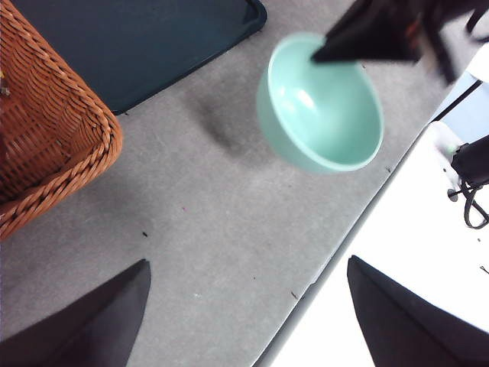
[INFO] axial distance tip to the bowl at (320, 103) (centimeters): 26.4
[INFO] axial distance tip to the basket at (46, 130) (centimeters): 19.4
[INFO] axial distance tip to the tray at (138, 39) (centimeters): 30.0
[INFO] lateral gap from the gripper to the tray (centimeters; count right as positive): -12.1
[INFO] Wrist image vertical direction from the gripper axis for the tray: up
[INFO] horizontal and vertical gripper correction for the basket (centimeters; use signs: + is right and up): (-17.7, +0.9)
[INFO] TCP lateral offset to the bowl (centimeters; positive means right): +7.2
